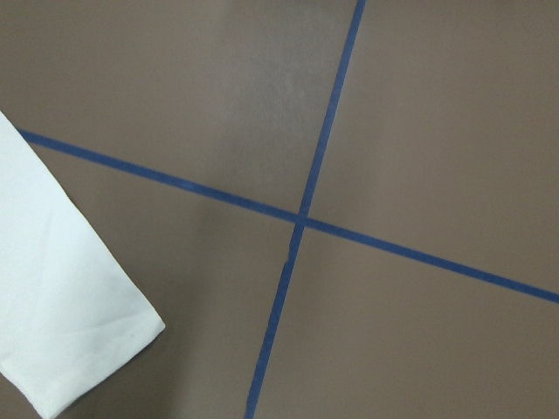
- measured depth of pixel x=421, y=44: 0.464 m
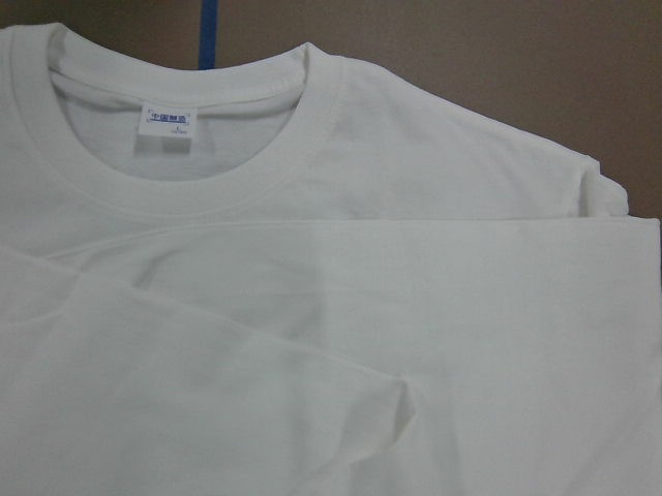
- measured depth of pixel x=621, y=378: 0.273 m
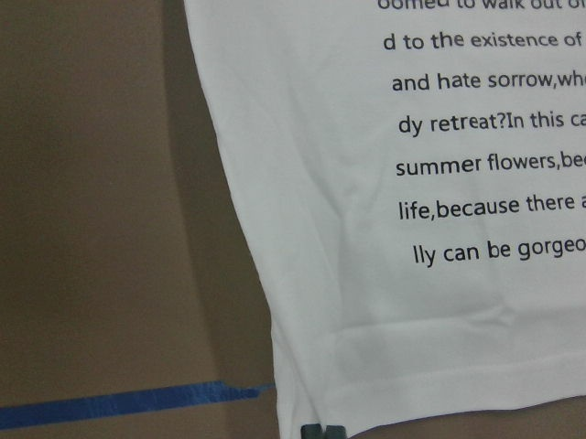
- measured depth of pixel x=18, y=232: 0.198 m
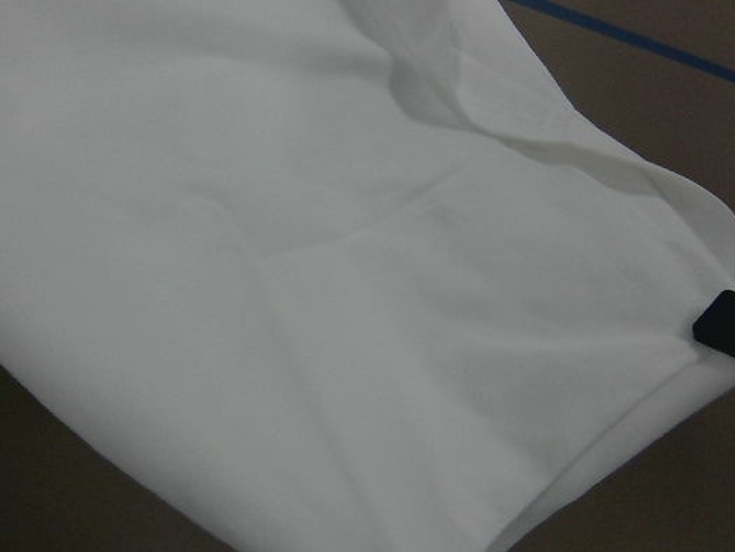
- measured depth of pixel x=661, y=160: 0.476 m
